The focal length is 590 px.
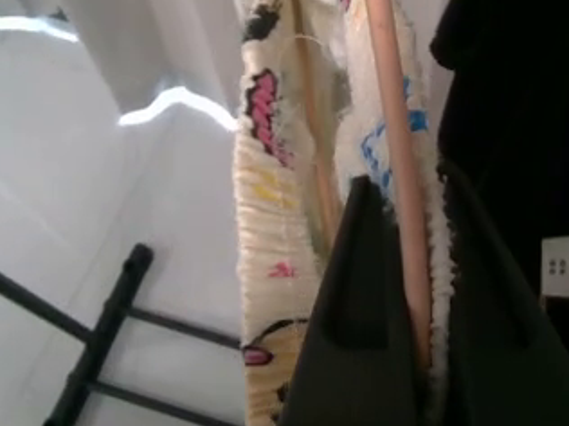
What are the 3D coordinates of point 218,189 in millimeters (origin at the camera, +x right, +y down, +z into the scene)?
(-139, -53, 1306)

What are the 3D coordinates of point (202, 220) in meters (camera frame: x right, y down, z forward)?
(-0.170, 0.014, 1.282)

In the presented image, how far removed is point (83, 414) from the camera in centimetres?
114.5

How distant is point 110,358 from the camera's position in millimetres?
1185

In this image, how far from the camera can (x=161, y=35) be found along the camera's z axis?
1.283 m

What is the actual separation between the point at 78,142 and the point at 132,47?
0.862 feet

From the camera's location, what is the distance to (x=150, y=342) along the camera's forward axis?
1.191 meters

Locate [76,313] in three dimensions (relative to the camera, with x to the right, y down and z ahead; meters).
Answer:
(-0.406, 0.198, 1.223)

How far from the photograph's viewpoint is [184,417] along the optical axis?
3.695 ft

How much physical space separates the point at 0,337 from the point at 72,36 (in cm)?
73.6

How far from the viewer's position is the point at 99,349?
1.169m

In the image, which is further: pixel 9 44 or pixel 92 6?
pixel 9 44

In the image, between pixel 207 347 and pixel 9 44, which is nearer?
pixel 207 347

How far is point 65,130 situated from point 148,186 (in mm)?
251

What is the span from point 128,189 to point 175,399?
1.521 ft

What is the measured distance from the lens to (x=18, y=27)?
1519 mm

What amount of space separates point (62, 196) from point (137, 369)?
42.3 cm

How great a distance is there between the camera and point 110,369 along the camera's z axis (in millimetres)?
1178

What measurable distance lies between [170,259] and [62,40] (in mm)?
661

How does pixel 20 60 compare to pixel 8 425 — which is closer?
pixel 8 425

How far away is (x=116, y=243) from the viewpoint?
4.198 ft
